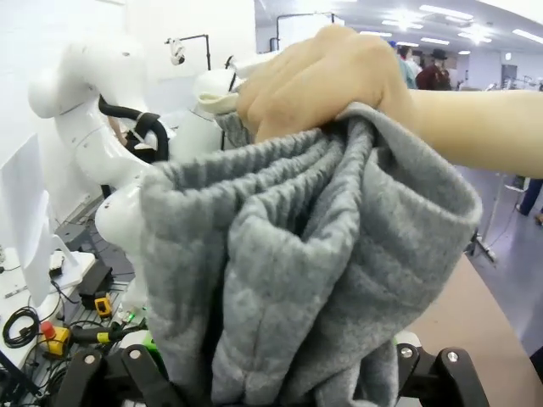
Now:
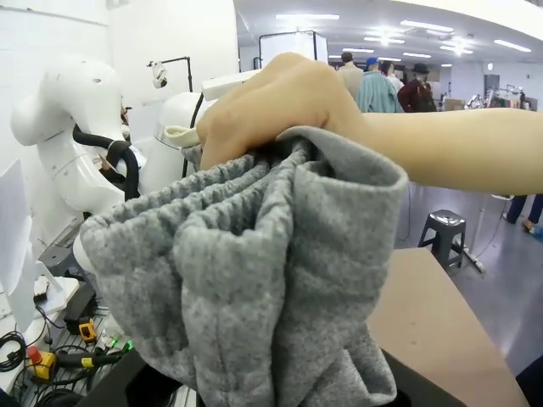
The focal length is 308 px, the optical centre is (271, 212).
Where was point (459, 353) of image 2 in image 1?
[479, 336]
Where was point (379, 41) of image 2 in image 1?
[397, 26]
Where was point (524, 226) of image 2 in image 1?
[537, 219]
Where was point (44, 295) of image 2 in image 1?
[59, 270]
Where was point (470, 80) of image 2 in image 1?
[488, 68]
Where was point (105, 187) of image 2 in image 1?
[128, 159]
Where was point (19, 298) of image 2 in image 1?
[35, 271]
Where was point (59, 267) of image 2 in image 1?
[72, 244]
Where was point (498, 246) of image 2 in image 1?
[511, 237]
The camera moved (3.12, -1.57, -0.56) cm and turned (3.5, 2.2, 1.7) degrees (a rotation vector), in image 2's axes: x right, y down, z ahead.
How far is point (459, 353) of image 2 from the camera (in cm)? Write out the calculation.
Match in image 1: (479, 336)
Lens distortion: too large to triangulate
Depth ≈ 49.9 cm
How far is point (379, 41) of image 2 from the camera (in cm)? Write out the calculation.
Match in image 1: (397, 26)
Lens distortion: too large to triangulate
Depth ≈ 534.3 cm
